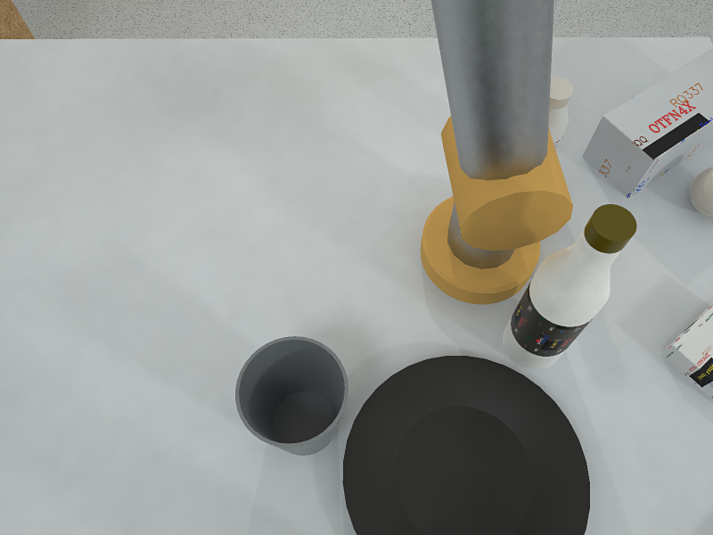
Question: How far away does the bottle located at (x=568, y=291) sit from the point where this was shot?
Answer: Along the camera's viewing axis, the bottle located at (x=568, y=291) is 466 mm out.

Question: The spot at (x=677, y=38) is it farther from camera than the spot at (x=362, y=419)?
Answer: yes

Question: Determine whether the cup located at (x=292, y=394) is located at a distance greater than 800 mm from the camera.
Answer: no

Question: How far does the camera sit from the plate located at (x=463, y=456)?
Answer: The camera sees the plate located at (x=463, y=456) at a depth of 560 mm.

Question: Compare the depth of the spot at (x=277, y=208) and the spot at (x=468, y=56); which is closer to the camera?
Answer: Of the spot at (x=277, y=208) and the spot at (x=468, y=56), the shallower in depth is the spot at (x=468, y=56).

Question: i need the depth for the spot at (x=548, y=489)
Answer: Looking through the camera, the spot at (x=548, y=489) is about 541 mm away.

